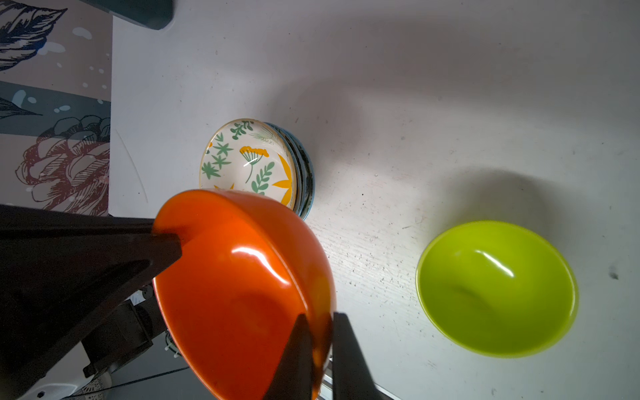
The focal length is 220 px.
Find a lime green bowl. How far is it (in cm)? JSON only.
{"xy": [496, 285], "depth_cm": 22.0}
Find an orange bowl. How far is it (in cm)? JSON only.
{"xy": [250, 275], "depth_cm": 14.0}
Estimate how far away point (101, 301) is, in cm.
9.9
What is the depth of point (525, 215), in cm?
21.5
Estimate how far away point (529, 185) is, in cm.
21.1
